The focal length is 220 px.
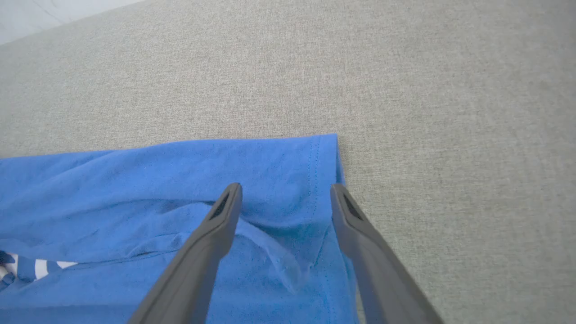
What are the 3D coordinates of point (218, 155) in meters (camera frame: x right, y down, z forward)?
(-0.052, -0.005, 0.170)

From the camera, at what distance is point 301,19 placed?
230 mm

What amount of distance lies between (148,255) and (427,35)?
290mm

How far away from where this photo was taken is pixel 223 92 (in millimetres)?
207

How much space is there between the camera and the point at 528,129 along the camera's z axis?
0.493 ft

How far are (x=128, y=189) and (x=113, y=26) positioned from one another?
0.895 feet

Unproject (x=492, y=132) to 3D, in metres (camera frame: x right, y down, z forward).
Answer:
(0.147, -0.020, 0.153)

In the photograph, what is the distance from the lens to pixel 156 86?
22.6 centimetres

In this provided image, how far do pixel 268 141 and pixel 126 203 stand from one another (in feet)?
0.401

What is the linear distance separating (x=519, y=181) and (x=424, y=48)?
0.125 meters

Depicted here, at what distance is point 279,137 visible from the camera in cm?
17.8

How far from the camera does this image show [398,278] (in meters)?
0.060

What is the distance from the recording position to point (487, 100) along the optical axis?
0.532 feet

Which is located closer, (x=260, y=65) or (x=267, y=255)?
(x=267, y=255)

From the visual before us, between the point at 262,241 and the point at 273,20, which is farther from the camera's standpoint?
the point at 273,20

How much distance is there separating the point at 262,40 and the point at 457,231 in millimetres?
232

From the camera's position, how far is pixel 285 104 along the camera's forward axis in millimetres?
189

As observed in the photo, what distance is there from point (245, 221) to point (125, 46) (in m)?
0.280

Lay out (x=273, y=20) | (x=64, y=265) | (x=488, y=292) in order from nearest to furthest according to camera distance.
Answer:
1. (x=488, y=292)
2. (x=64, y=265)
3. (x=273, y=20)

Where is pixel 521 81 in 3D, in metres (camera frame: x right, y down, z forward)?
(0.185, -0.063, 0.165)

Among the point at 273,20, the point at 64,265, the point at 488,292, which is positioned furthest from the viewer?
the point at 273,20

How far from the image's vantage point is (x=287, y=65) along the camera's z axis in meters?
0.206

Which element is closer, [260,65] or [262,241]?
[262,241]
